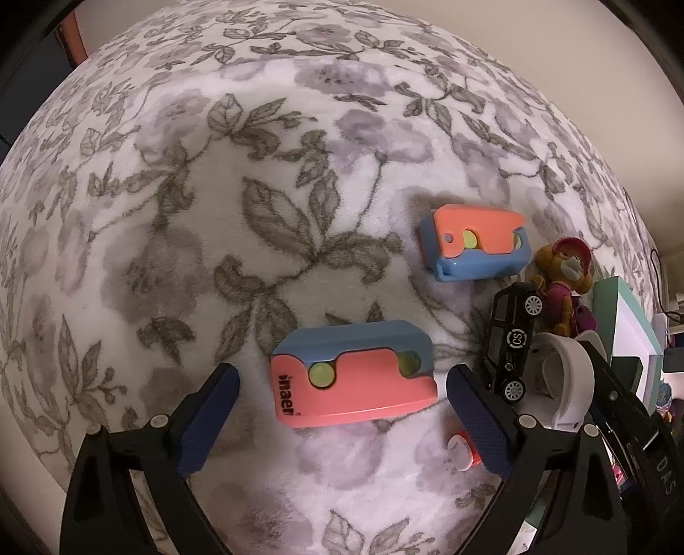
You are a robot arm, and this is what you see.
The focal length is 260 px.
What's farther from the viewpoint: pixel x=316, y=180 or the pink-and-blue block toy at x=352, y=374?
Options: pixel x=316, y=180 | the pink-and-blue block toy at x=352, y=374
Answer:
pixel x=316, y=180
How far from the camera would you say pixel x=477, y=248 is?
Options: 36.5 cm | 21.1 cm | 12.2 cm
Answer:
12.2 cm
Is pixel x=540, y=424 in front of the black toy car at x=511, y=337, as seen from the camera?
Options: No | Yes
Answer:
Yes
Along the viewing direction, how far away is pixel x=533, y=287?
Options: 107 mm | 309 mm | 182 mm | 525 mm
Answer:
107 mm
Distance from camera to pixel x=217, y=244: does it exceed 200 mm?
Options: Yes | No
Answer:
No
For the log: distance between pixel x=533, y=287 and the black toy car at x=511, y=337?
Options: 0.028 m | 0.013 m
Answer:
0.028 m
